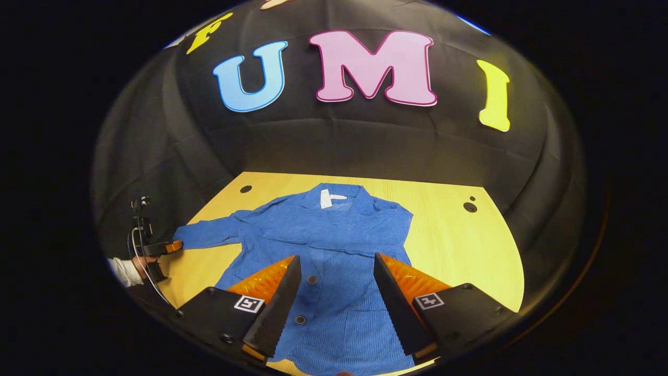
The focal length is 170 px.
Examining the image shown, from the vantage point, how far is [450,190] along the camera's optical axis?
1.701 ft

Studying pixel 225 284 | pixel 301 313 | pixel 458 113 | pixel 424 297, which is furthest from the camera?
pixel 458 113

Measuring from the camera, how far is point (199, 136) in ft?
1.738

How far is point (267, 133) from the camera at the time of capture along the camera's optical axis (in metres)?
0.571

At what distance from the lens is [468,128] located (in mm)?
361

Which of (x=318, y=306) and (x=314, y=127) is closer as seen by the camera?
(x=318, y=306)

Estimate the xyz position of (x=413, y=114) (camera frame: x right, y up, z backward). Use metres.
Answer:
(0.227, 0.259, -0.400)

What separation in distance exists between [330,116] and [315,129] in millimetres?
76

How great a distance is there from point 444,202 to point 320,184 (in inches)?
17.70

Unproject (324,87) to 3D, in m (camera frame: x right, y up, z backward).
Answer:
(-0.032, 0.351, -0.404)

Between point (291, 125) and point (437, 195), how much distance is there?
22.92 inches

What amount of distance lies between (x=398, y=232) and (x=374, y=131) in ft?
1.132

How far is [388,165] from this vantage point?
0.564 metres

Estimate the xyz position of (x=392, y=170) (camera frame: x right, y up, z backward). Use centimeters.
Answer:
(20.6, 9.0, -57.7)

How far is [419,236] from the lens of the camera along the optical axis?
14.89 inches

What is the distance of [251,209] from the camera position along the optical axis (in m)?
0.537

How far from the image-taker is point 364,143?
523 mm

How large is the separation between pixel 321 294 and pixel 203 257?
14.97 inches

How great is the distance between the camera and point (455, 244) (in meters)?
0.331

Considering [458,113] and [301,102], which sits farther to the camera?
[301,102]

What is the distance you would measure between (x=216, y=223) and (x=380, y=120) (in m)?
0.671

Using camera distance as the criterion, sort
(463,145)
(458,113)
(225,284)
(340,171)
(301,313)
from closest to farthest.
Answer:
(301,313)
(225,284)
(458,113)
(463,145)
(340,171)
